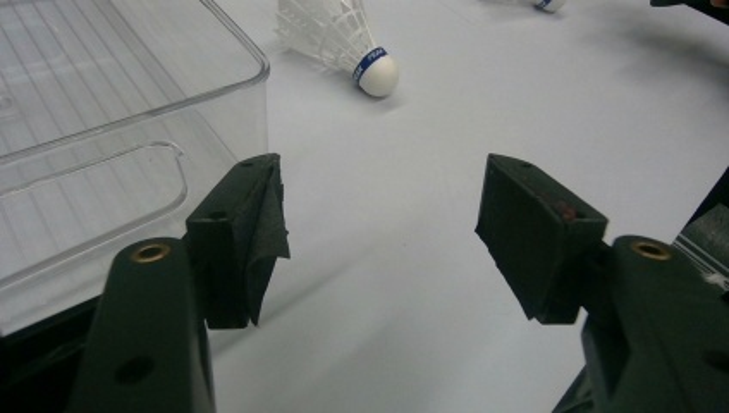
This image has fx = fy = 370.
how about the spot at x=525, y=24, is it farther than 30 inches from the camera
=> no
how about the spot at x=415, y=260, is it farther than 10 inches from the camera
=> no
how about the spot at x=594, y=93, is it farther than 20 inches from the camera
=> no
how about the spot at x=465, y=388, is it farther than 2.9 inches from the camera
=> yes
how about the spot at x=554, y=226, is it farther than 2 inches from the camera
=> yes
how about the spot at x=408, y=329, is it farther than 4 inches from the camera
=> yes
